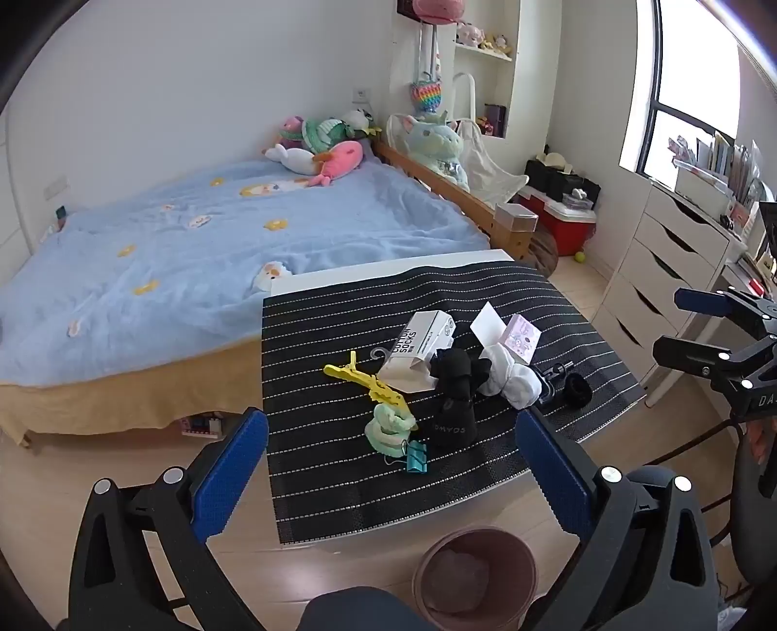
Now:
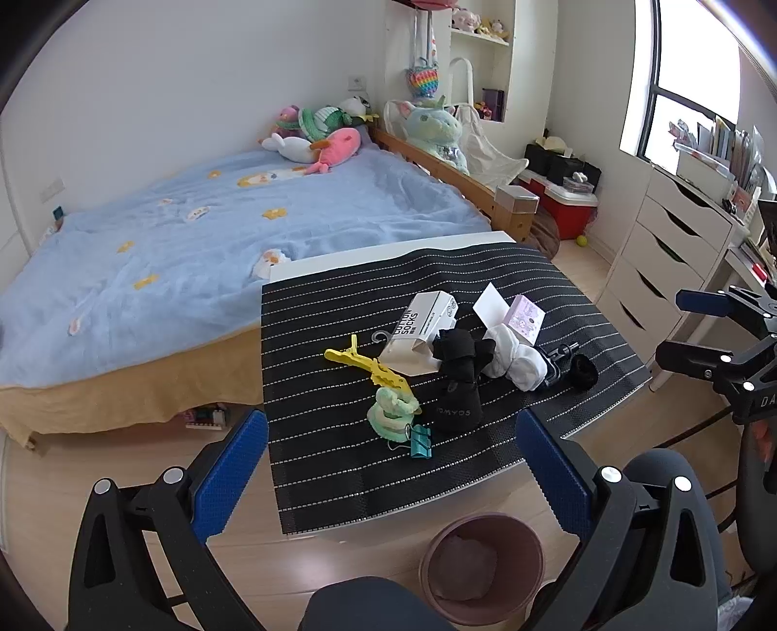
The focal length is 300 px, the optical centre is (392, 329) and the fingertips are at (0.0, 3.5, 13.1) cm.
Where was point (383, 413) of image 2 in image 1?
[380, 429]
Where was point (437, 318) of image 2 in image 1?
[435, 337]
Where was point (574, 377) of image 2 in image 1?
[568, 395]
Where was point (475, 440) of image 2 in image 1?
[469, 456]
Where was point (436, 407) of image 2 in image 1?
[432, 424]
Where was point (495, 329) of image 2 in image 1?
[491, 348]
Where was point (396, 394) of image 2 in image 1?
[394, 410]
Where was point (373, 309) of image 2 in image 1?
[372, 326]
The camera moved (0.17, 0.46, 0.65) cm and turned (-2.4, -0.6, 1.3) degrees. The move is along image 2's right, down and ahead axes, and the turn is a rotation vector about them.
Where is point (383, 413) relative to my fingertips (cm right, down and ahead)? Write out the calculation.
In image 1: (380, 429)
Lens distortion: small
Corrected for the turn = (380, 429) rotated by (2.4, 0.6, -1.3) degrees = (385, 415)
Disparity in x = 385 - 383 = 2 px, too small to triangulate
Estimated depth: about 21.9 cm
Right of the camera: about -0.7 cm
Down from the camera: about 6.3 cm
From the fingertips = (right, down, depth) - fingertips = (-0.7, 6.3, 21.9) - (0.0, 3.5, 13.1) = (-0.7, 2.8, 8.8) cm
Between the fingers? no
